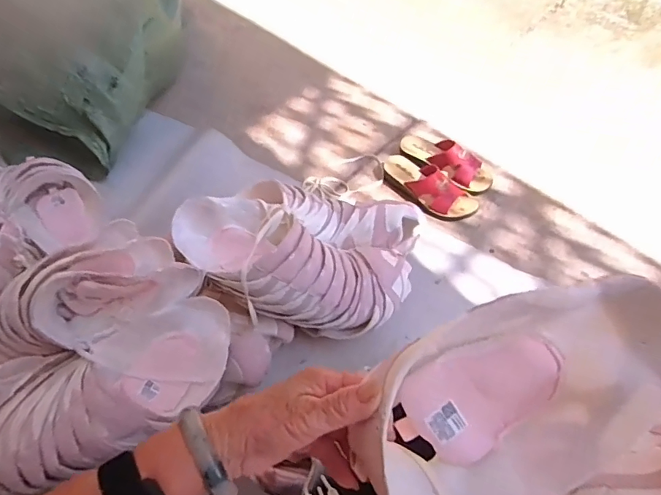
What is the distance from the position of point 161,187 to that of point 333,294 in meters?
0.54

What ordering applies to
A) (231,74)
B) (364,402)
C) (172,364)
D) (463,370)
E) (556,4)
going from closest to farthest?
(364,402) < (463,370) < (172,364) < (231,74) < (556,4)

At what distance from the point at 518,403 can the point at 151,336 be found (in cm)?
52.6

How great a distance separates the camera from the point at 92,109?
1.02 meters

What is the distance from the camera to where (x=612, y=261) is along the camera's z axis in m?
0.94

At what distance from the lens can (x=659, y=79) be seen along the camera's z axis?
1.31 meters

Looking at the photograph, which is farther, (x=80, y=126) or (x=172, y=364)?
(x=80, y=126)

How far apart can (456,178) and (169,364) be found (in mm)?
708

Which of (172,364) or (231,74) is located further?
(231,74)

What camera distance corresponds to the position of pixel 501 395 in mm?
338

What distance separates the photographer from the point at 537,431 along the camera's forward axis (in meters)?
0.33

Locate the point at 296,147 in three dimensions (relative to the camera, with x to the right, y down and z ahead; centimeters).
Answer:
(-8.2, -24.5, 114.1)

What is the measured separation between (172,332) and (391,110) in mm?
794

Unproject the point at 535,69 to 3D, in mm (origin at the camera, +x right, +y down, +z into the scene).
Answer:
(675, -587, 1520)

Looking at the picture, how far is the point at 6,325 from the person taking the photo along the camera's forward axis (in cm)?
69.4

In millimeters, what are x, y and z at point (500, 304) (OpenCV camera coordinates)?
(109, 37, 295)

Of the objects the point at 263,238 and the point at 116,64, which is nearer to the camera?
the point at 263,238

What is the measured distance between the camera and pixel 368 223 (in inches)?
33.35

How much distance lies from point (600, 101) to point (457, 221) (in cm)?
81.6

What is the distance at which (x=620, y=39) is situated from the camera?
52.85 inches

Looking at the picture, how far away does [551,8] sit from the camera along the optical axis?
1.45 meters

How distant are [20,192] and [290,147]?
0.57m

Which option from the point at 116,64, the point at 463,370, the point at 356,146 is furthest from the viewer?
the point at 356,146
